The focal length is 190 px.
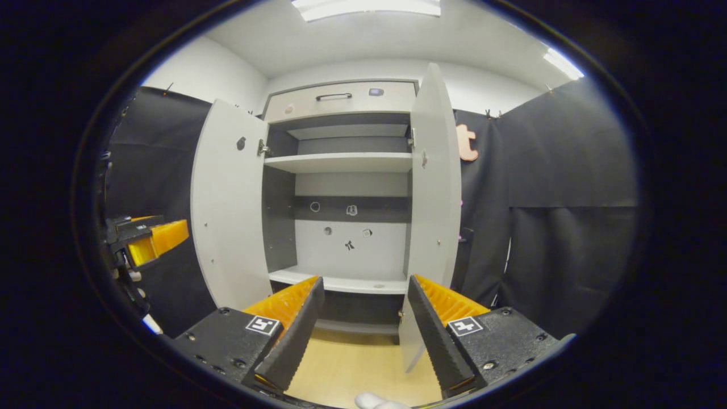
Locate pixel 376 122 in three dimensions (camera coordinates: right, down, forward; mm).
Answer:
(37, -328, 546)

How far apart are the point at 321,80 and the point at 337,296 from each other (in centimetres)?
171.9

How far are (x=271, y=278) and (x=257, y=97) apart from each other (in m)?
1.761

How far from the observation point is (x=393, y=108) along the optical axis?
0.458 meters

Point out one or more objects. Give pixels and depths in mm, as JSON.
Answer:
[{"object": "dark handle", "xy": [333, 96], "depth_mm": 474}, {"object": "bare shelves", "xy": [341, 162], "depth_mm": 534}]

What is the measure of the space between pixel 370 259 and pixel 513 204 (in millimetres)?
959

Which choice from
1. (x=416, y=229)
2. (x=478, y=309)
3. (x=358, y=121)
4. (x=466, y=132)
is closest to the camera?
(x=478, y=309)

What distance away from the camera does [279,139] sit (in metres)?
0.580

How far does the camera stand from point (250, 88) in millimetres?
1064

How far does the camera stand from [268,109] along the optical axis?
488 mm

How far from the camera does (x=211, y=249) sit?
320mm

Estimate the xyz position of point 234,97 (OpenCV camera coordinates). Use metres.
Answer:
(-1.128, -1.096, 0.971)

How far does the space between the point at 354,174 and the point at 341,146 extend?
147mm

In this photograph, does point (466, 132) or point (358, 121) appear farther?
point (466, 132)

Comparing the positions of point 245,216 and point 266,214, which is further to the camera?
point 266,214

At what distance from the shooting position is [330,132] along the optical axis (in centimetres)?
64.8

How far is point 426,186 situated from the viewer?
0.361 metres

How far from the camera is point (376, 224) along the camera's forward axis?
0.764 m
